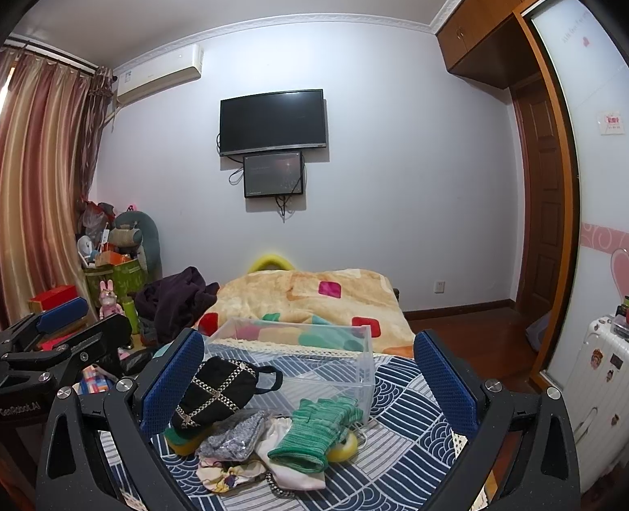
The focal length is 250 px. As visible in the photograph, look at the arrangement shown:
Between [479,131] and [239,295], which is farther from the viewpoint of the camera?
[479,131]

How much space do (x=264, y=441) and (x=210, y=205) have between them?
1.68 m

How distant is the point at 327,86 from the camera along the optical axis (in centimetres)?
148.6

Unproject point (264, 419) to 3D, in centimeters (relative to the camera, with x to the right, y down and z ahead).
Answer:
(-5.4, 18.1, 23.1)

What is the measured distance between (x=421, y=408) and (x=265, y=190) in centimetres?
149.8

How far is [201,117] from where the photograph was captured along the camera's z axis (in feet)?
4.98

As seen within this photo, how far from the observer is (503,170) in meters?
1.58

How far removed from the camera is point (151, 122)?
150.5 cm

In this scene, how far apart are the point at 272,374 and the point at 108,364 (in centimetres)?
69.1

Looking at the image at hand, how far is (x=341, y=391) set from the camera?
25.9 centimetres

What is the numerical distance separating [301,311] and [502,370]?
4.274 ft

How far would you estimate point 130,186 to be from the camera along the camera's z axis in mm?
1594

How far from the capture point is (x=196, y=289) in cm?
85.8

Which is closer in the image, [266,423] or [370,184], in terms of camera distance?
[266,423]

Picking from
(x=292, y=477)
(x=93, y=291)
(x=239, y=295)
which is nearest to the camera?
(x=292, y=477)

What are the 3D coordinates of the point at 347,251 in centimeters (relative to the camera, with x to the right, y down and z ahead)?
(22.6, -2.8, 171.4)

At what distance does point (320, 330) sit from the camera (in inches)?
16.89
